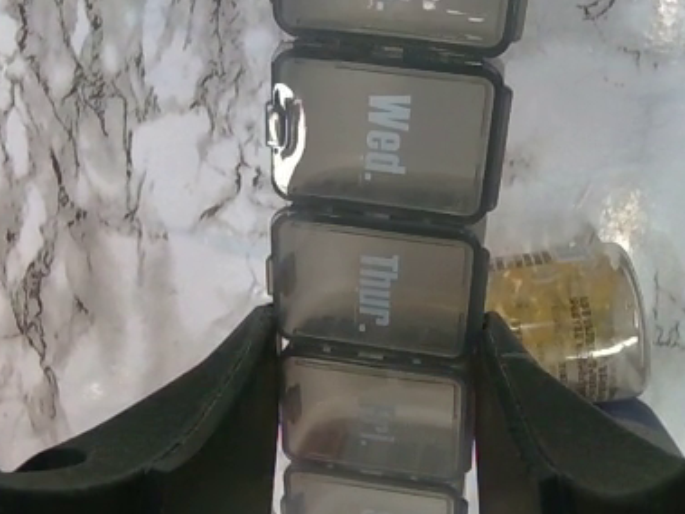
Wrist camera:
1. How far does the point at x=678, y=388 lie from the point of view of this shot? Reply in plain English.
The distance from the camera to the point at x=678, y=388 is 25.4cm.
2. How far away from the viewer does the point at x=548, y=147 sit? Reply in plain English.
The point at x=548, y=147 sits 24.1cm from the camera.
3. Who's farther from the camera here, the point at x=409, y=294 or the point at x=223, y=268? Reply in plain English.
Given the point at x=409, y=294 and the point at x=223, y=268, the farther one from the lens is the point at x=223, y=268.
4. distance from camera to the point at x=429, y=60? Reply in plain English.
The distance from the camera to the point at x=429, y=60 is 11.7cm.
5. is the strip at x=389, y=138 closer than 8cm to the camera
No
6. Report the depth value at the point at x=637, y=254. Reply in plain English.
Looking through the camera, the point at x=637, y=254 is about 24.5cm away.
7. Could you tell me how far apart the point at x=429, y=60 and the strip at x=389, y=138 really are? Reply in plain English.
The real-world distance between the point at x=429, y=60 and the strip at x=389, y=138 is approximately 1.5cm.
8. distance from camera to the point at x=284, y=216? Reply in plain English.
The point at x=284, y=216 is at a depth of 13.2cm.
